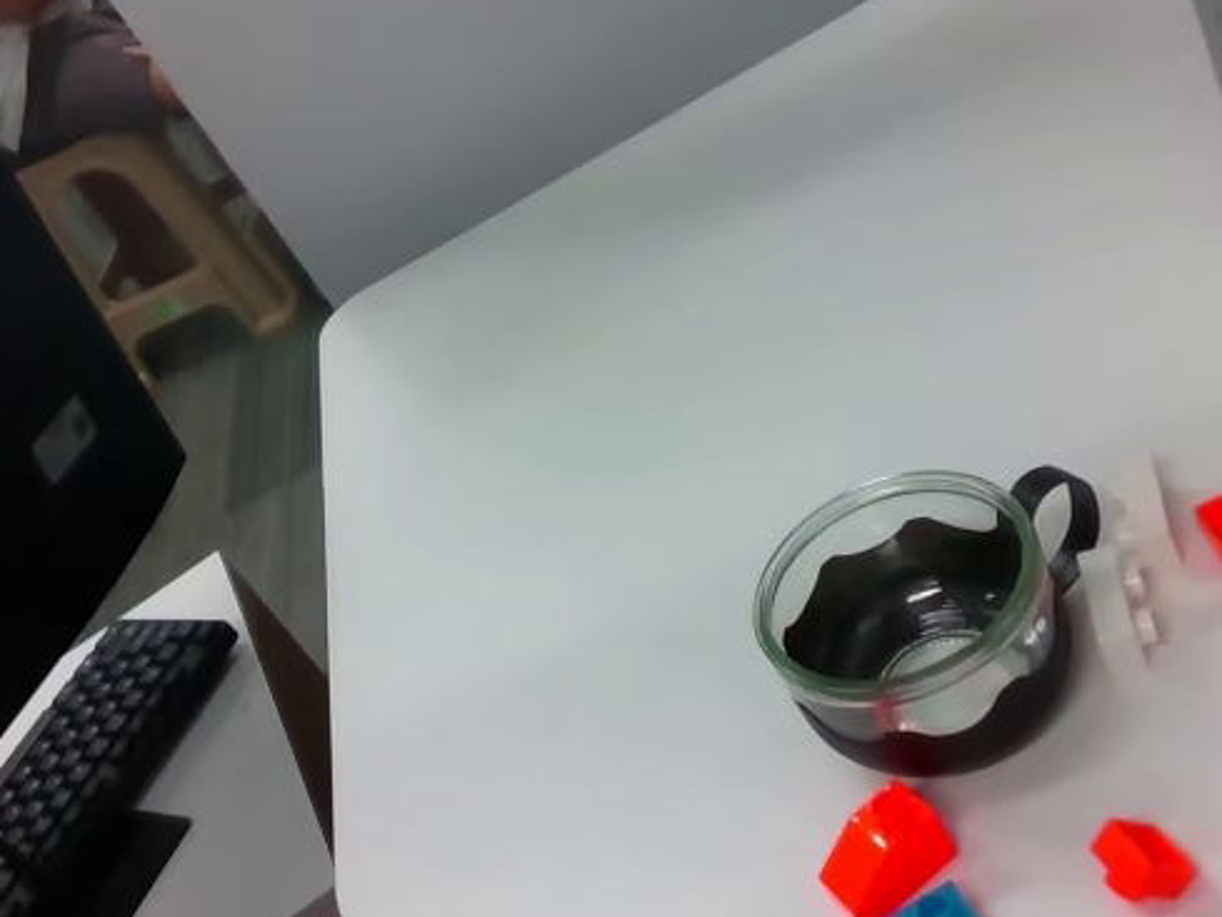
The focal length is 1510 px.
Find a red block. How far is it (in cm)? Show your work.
Pixel: (890, 848)
Opposite edges: (840, 898), (932, 807)
Apparent span = √((932 − 840)² + (898 − 807)²) = 129 px
Physical span ≈ 3.3 cm
Depth = focal length × physical span ÷ apparent span = 1510 × 3.3 ÷ 129 = 38.6 cm
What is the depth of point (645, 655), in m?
0.482
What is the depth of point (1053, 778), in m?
0.376
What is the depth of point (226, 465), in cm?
228.1
